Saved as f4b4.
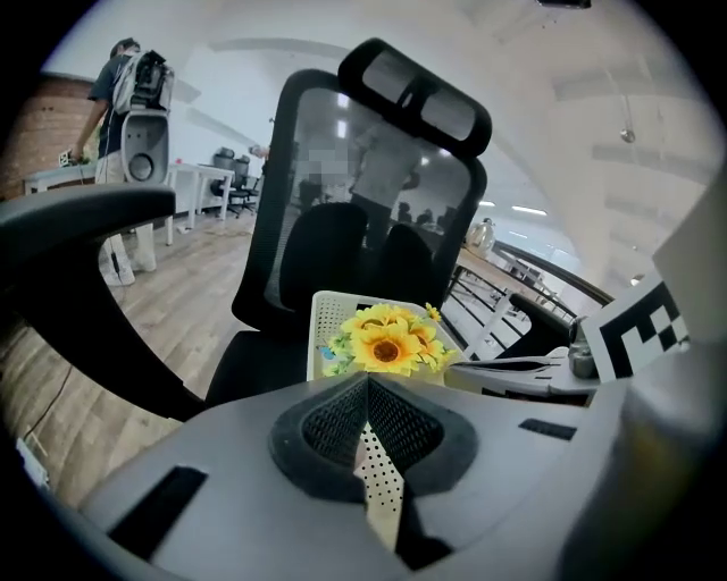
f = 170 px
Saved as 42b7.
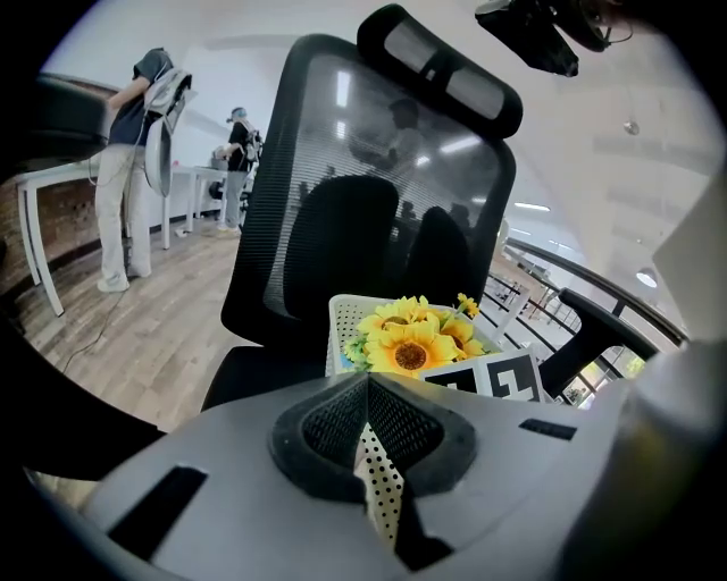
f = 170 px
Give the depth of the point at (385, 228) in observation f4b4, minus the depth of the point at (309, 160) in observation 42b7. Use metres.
0.157 metres
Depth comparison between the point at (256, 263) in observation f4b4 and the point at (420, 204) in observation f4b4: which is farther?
The point at (420, 204) in observation f4b4
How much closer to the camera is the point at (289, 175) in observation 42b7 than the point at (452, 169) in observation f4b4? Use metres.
0.143 metres
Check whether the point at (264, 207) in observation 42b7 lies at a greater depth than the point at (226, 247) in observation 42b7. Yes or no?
No
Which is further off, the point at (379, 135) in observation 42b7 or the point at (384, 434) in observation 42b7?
The point at (379, 135) in observation 42b7
